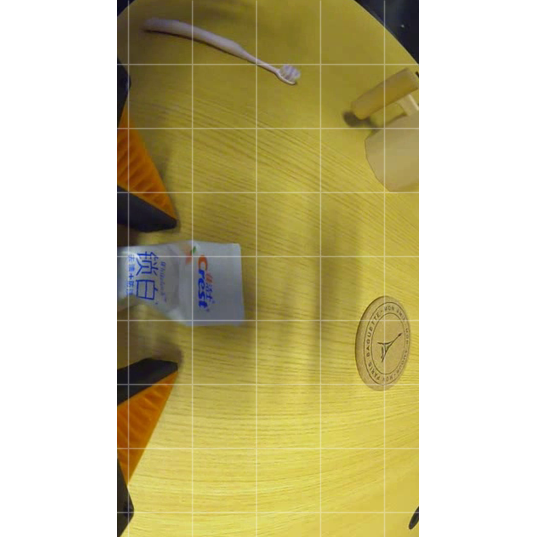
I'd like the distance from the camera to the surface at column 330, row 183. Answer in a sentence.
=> Measured from the camera, the surface at column 330, row 183 is 23.2 centimeters away.
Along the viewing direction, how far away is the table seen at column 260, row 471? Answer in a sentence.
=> The camera sees the table seen at column 260, row 471 at a depth of 16.1 centimeters.
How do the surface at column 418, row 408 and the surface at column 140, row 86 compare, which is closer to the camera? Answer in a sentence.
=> Between the surface at column 140, row 86 and the surface at column 418, row 408, the nearer to the camera turns out to be the surface at column 140, row 86.
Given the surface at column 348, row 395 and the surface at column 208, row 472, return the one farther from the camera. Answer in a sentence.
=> Given the surface at column 348, row 395 and the surface at column 208, row 472, the farther one from the lens is the surface at column 348, row 395.
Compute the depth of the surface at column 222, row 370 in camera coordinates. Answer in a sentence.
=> The camera sees the surface at column 222, row 370 at a depth of 16.4 centimeters.
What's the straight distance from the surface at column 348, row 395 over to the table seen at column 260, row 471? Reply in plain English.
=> Straight-line distance, the surface at column 348, row 395 to the table seen at column 260, row 471: 10.7 centimeters.
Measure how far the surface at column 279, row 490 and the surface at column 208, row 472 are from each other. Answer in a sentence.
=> The Euclidean distance from the surface at column 279, row 490 to the surface at column 208, row 472 measures 7.1 centimeters.
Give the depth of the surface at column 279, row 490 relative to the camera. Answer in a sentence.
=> The surface at column 279, row 490 lies at roughly 16.5 centimeters from the camera.
